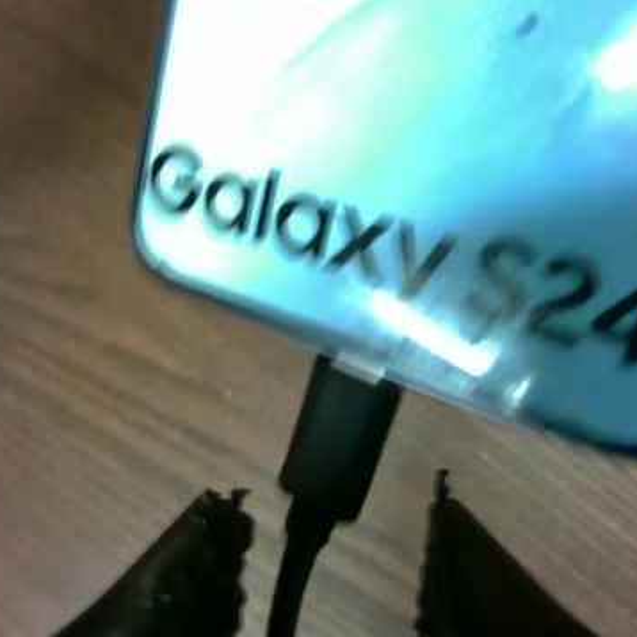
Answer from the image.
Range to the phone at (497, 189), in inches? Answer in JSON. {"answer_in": 2.2}
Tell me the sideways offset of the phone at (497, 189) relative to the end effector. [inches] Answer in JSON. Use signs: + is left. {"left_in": -0.6}
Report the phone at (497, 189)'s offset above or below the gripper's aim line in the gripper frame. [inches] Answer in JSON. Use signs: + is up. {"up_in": 2.3}
